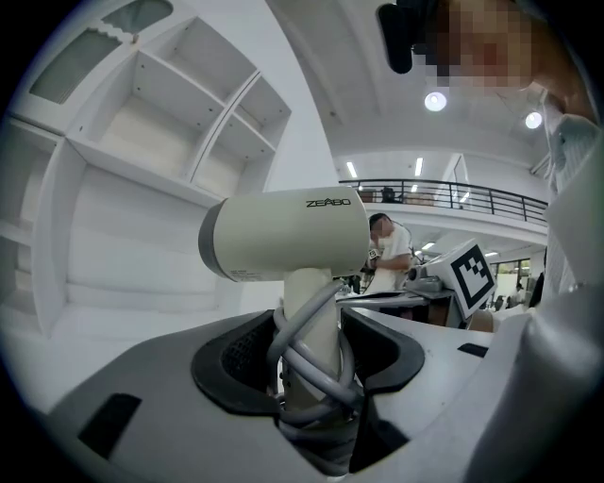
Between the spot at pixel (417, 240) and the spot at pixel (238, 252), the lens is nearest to the spot at pixel (238, 252).
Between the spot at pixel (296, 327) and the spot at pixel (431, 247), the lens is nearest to the spot at pixel (296, 327).
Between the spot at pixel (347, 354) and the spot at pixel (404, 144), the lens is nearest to the spot at pixel (347, 354).
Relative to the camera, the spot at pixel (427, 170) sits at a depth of 12.2 ft.
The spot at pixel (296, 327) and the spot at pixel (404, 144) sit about 17.4 ft from each other.
